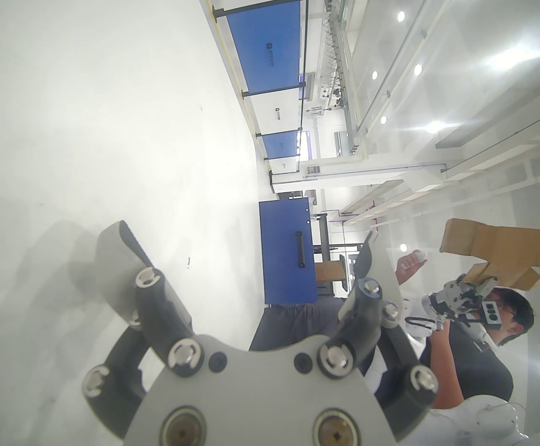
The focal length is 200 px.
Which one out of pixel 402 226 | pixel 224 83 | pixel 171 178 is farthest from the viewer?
pixel 402 226

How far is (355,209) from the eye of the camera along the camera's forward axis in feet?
24.302

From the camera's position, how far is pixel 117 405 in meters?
0.060

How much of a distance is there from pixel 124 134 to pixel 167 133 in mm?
59

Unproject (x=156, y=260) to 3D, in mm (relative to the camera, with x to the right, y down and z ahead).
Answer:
(-86, 31, 163)

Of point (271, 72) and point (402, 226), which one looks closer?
point (271, 72)

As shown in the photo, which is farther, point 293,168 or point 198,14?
point 293,168

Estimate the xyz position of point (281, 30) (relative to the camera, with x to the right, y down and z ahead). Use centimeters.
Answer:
(24.2, -248.5, 247.8)

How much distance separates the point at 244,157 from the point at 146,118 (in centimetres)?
40.7

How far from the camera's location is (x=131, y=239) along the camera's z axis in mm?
90

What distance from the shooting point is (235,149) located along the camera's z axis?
457 millimetres

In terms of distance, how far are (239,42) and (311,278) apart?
3.323 m

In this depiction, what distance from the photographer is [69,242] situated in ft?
0.317

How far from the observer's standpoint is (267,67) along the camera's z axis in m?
3.043

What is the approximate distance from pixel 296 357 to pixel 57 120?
15.0 cm

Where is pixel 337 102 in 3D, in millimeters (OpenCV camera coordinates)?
(2197, -3503, 5768)

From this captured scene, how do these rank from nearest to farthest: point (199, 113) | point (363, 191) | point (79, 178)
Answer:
1. point (79, 178)
2. point (199, 113)
3. point (363, 191)

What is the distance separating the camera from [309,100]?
5.957 meters

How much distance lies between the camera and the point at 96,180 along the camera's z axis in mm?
114

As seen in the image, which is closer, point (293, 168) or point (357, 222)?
point (293, 168)

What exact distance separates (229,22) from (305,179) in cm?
427.0

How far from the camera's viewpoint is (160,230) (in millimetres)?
171

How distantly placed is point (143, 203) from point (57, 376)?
11.1cm
